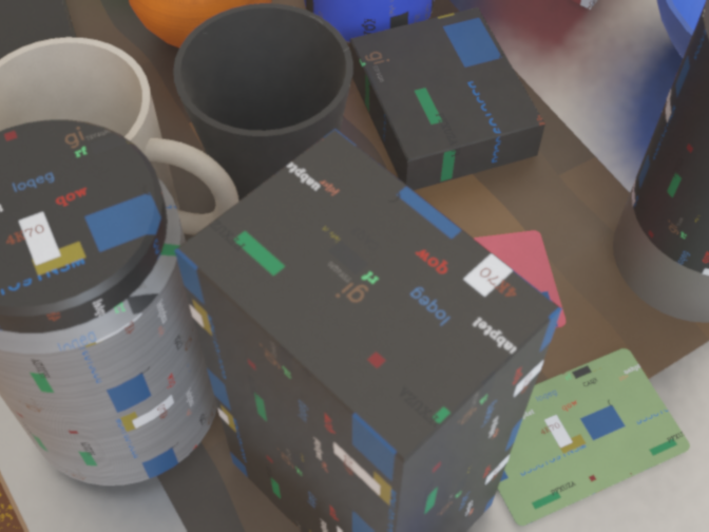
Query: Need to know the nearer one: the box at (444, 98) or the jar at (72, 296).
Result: The jar.
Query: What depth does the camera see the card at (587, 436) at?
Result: Approximately 435 mm.
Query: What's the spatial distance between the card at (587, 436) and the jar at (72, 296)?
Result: Approximately 236 mm.
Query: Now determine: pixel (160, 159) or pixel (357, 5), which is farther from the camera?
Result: Pixel (357, 5).
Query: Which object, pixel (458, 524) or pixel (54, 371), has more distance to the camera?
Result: Pixel (458, 524).
